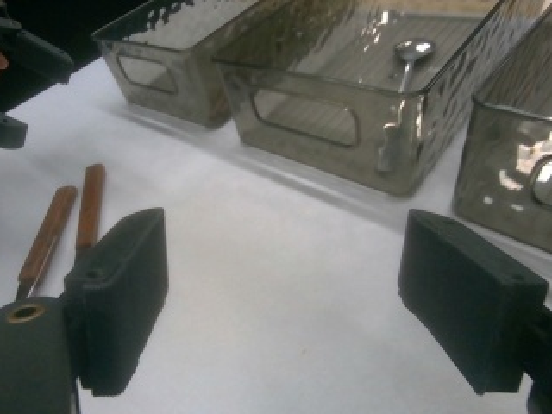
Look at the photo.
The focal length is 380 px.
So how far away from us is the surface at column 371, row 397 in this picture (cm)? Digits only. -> 17.1
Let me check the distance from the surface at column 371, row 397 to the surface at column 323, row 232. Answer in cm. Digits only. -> 9.9
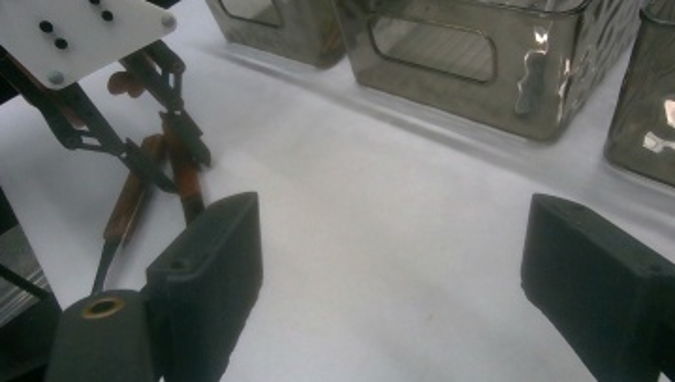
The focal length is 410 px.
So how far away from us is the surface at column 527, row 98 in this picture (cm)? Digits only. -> 20.2
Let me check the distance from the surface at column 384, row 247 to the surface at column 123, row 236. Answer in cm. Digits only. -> 16.0
